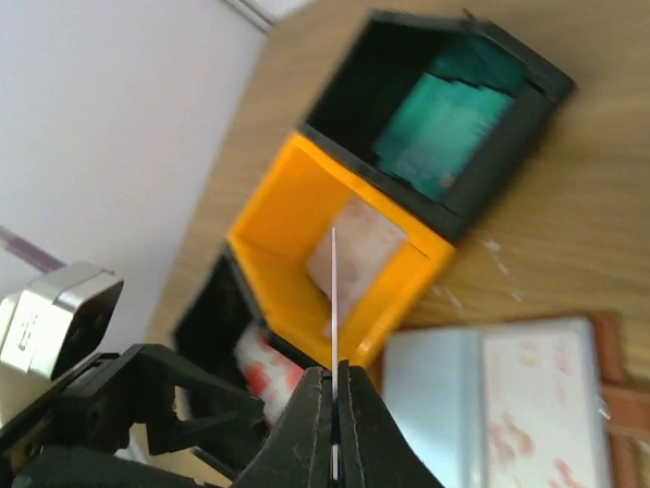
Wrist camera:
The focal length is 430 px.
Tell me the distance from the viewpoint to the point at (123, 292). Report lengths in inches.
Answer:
approximately 28.2 inches
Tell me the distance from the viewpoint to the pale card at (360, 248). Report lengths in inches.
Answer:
approximately 14.6 inches
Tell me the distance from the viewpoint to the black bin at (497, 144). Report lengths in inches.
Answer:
approximately 10.3 inches
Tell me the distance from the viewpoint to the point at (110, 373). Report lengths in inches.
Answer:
approximately 9.0 inches
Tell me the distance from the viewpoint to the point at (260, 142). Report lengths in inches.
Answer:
approximately 25.0 inches
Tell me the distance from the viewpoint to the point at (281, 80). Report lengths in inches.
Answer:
approximately 26.0 inches
